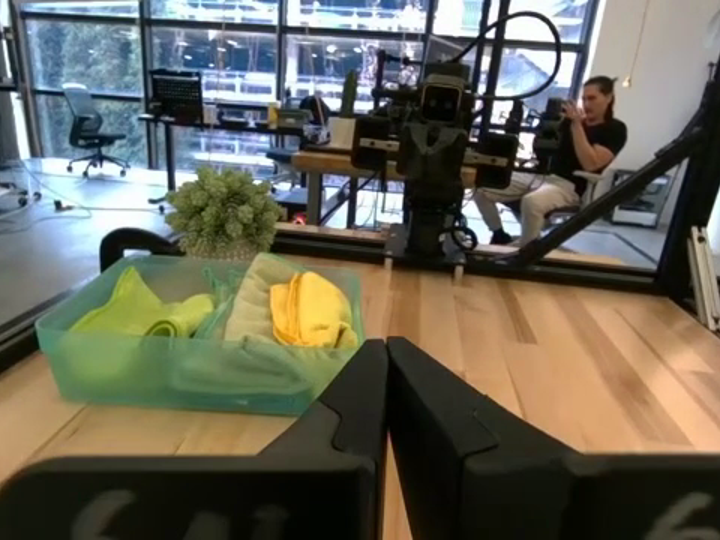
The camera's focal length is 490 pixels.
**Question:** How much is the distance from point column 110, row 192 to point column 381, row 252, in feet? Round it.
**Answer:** 13

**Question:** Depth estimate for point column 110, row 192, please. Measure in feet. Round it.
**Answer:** 13

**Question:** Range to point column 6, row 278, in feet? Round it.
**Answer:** 8

